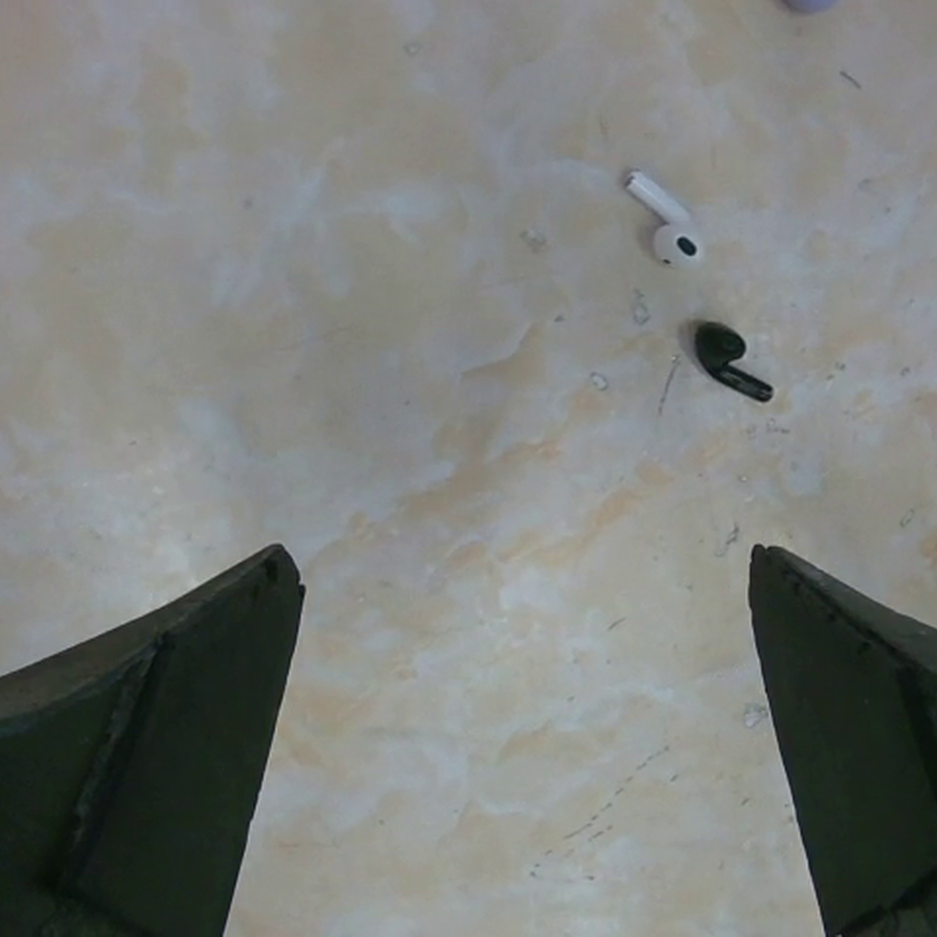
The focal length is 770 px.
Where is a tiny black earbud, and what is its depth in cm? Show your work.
Location: (717, 346)
Edge pixels: (697, 327), (769, 399)
Span in pixels = sqrt((769 - 697)^2 + (399 - 327)^2) = 102 px
Physical span ≈ 3.3 cm
Depth = focal length * physical span / span in pixels = 770 * 3.3 / 102 = 24.9 cm
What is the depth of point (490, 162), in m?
0.221
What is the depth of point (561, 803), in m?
0.267
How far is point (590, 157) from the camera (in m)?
0.223
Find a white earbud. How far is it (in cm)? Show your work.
Location: (678, 248)
Edge pixels: (645, 173), (686, 266)
Span in pixels = sqrt((686 - 645)^2 + (266 - 173)^2) = 102 px
Physical span ≈ 3.0 cm
Depth = focal length * physical span / span in pixels = 770 * 3.0 / 102 = 22.6 cm
